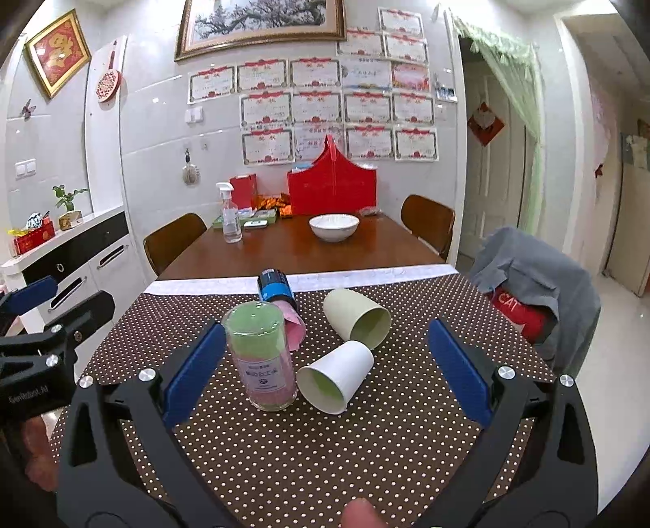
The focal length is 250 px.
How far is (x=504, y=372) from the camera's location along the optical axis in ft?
0.204

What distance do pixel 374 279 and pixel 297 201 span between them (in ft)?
2.245

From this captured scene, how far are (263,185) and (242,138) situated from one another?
282 millimetres

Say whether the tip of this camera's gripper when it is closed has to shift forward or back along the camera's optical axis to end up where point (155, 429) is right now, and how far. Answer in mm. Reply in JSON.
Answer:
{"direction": "back", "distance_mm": 87}

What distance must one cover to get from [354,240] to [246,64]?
110.4 centimetres

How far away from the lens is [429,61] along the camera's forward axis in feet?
3.538

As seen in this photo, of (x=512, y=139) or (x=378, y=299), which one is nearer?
(x=378, y=299)

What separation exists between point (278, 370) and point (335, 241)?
0.595m

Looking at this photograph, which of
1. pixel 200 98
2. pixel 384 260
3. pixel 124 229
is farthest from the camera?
pixel 124 229

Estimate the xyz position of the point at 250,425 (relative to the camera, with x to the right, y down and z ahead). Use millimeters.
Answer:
(-95, 218, 248)

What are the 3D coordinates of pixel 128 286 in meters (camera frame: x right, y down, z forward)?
(-1.214, 0.219, 1.171)

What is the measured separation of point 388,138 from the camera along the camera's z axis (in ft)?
4.106

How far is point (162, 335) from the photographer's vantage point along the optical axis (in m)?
0.391

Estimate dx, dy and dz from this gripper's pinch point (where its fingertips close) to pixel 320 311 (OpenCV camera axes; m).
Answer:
(-0.012, 0.080, 0.340)

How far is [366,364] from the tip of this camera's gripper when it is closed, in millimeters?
203

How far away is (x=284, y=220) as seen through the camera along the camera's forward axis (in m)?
1.090

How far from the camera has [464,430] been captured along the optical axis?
0.211 meters

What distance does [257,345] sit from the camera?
9.05 inches

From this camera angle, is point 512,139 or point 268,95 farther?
point 512,139

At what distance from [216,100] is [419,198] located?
1.174m

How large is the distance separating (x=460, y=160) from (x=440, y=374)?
143.3 centimetres

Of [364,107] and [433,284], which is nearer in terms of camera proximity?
[433,284]

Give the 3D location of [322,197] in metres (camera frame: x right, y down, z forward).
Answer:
(-0.018, -0.245, 1.139)

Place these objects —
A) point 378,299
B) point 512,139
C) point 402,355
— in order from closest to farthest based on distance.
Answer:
point 402,355 → point 378,299 → point 512,139

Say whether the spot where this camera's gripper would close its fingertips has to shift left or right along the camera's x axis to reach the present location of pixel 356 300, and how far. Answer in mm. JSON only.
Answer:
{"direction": "right", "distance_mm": 45}

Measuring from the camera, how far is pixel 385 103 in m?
1.174

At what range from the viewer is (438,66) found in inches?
43.02
